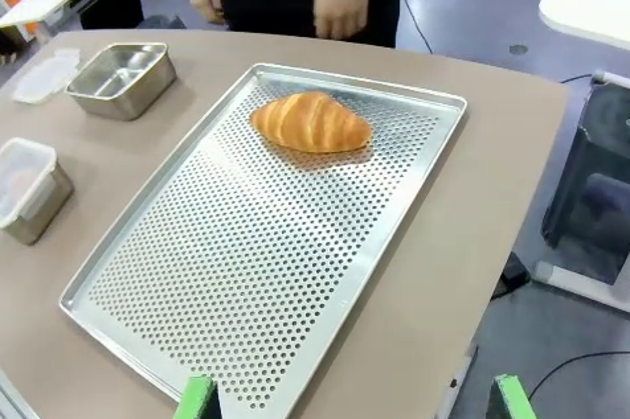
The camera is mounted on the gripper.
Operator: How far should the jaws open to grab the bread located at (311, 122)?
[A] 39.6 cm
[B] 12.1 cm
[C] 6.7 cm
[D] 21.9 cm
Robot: [C]
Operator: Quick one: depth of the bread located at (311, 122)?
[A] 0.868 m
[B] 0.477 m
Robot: [B]
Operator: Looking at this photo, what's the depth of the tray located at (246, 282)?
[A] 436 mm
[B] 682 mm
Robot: [A]
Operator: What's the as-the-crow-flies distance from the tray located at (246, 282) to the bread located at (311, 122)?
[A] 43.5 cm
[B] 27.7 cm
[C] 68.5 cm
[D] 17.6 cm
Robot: [D]
